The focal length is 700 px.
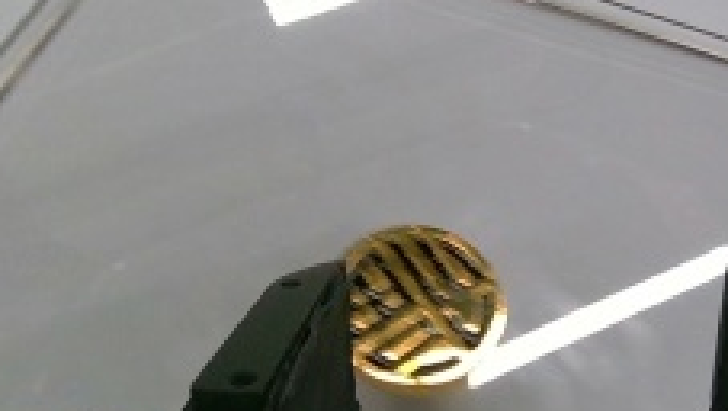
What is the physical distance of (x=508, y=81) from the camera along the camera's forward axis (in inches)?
8.03

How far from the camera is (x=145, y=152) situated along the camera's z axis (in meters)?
0.193

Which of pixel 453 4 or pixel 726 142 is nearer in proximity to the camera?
pixel 726 142

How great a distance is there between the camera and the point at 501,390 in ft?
0.511

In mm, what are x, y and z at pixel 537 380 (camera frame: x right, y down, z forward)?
(41, 41, 157)

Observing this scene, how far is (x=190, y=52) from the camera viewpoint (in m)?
0.211

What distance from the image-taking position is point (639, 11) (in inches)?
8.66

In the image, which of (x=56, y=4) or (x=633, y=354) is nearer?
(x=633, y=354)

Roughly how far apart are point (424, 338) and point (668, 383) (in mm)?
69

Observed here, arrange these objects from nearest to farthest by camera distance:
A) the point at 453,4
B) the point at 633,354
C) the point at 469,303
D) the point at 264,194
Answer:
the point at 469,303 < the point at 633,354 < the point at 264,194 < the point at 453,4

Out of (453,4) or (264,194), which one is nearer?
(264,194)

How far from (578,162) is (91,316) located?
128 mm

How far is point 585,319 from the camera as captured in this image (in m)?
0.164

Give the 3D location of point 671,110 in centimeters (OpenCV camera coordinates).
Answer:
(9.1, -2.8, 19.8)

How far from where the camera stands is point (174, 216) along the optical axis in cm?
18.2

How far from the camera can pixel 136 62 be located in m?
0.209

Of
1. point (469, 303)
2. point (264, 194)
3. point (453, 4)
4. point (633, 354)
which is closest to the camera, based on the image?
point (469, 303)

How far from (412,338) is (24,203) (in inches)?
4.33

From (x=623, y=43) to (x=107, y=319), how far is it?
0.539 ft

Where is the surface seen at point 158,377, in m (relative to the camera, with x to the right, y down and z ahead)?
(-0.045, 0.038, 0.160)

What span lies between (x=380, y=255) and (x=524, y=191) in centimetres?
6.2

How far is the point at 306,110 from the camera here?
0.654ft

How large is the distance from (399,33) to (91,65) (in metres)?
0.086
